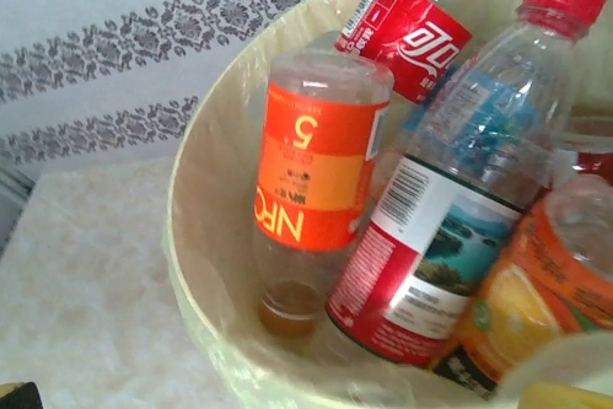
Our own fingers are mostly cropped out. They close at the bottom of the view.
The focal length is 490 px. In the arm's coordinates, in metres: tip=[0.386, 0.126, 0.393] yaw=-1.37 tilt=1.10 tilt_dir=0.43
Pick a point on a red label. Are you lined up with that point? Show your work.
Red label: pixel (397, 28)
Spot straight below the gripper: below the picture
Gap right in the picture ≈ 0.037 m
Gap up in the picture ≈ 0.196 m
Picture right, in the arm's axes = (cos(yaw), sin(yaw)) = (cos(-1.37), sin(-1.37)) = (0.199, -0.980)
Picture up, in the arm's axes = (-sin(yaw), cos(yaw)) = (0.980, 0.199)
Move = gap right × picture right + gap up × picture up = 0.037 × (0.199, -0.980) + 0.196 × (0.980, 0.199) = (0.199, 0.003) m
Target = tip + move = (0.386, 0.126) + (0.199, 0.003) = (0.585, 0.129) m
Length of the move = √(0.199² + 0.003²) = 0.199 m
Lined up (within 0.02 m)? 0.199 ≥ 0.02, so no
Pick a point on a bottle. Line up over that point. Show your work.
Bottle: pixel (471, 171)
Spot straight below the gripper: below the picture
Gap right in the picture ≈ 0.053 m
Gap up in the picture ≈ 0.118 m
Picture right, in the arm's axes = (cos(yaw), sin(yaw)) = (cos(-1.37), sin(-1.37)) = (0.199, -0.980)
Picture up, in the arm's axes = (-sin(yaw), cos(yaw)) = (0.980, 0.199)
Move = gap right × picture right + gap up × picture up = 0.053 × (0.199, -0.980) + 0.118 × (0.980, 0.199) = (0.126, -0.028) m
Target = tip + move = (0.386, 0.126) + (0.126, -0.028) = (0.512, 0.098) m
Length of the move = √(0.126² + (-0.028)²) = 0.129 m
Lined up already (within 0.02 m)? 0.129 ≥ 0.02, so no
